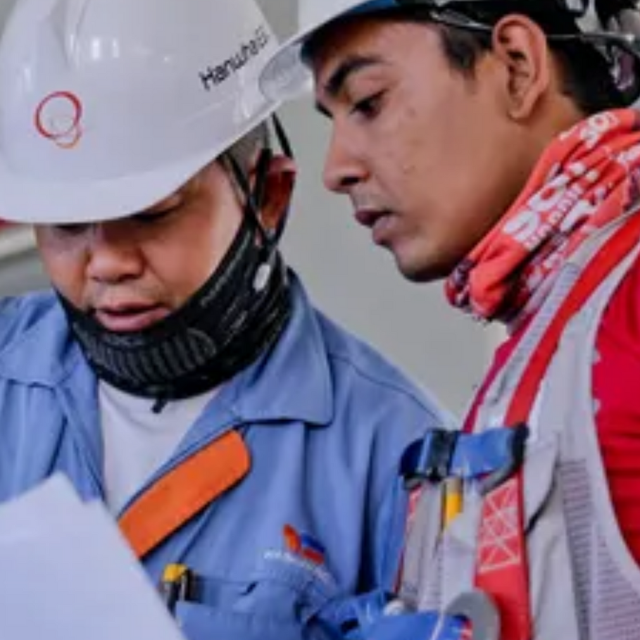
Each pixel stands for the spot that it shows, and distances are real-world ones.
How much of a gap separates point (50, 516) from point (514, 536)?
0.29 meters

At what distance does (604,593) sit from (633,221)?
0.24 meters

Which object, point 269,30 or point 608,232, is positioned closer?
point 608,232

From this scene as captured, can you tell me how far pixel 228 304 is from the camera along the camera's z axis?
4.61 ft

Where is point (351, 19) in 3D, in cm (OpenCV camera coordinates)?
(2, -22, 116)

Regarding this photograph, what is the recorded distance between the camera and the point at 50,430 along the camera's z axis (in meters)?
1.37

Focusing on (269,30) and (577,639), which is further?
(269,30)

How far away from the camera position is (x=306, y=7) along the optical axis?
1.18m

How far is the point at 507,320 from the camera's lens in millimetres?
1097

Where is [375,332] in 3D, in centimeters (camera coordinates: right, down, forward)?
(6, 1, 184)

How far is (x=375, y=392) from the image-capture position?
1.40 metres

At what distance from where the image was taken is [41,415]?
1.38 metres

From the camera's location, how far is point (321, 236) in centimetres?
186

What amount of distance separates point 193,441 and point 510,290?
14.8 inches

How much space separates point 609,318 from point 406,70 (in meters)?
0.29

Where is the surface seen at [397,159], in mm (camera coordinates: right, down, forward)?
(54, -113, 1131)

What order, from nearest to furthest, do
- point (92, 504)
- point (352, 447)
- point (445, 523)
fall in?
point (92, 504) < point (445, 523) < point (352, 447)

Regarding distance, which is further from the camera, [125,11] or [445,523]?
[125,11]

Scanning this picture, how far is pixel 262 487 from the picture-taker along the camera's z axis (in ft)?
4.38

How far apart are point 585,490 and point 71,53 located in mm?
714

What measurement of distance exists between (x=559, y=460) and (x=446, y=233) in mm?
261

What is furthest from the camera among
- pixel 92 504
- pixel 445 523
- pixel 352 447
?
pixel 352 447

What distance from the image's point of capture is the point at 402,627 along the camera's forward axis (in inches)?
38.1
